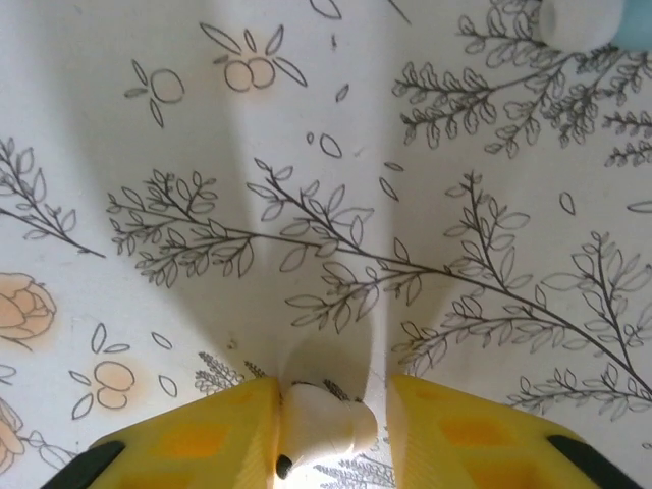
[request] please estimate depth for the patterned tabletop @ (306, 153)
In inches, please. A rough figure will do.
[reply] 3
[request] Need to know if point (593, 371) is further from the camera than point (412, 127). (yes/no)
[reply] Yes.
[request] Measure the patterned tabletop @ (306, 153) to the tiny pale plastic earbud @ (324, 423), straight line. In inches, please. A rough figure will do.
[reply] 2
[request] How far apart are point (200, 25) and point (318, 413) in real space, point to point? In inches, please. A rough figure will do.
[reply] 3
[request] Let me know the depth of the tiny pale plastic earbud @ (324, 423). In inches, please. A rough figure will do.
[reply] 3
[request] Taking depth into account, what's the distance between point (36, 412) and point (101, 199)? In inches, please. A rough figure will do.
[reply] 2
